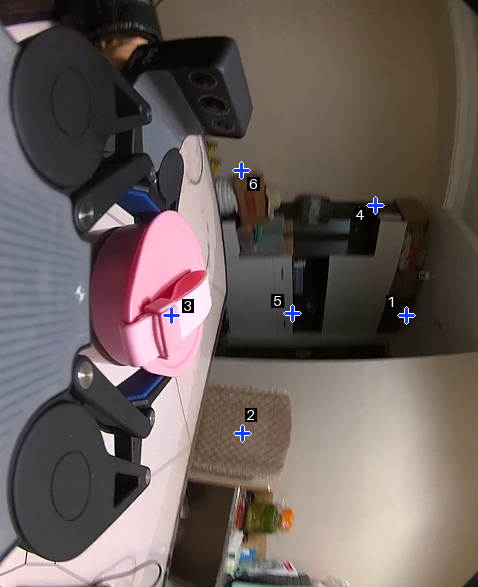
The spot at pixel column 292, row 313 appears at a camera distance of 10ft.
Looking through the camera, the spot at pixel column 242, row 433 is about 3ft away.
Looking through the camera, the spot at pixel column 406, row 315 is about 9ft away.
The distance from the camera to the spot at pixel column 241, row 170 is 7ft.
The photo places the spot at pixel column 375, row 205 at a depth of 7ft.
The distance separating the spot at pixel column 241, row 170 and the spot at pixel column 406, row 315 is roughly 8ft.
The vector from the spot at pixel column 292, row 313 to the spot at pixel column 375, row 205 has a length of 5ft.
